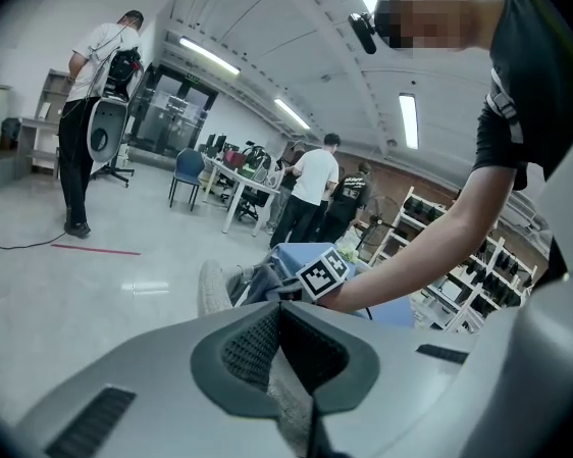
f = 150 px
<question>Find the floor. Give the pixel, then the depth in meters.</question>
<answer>(146, 287), 0.8 meters</answer>
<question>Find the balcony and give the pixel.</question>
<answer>I don't see any balcony in this image.</answer>
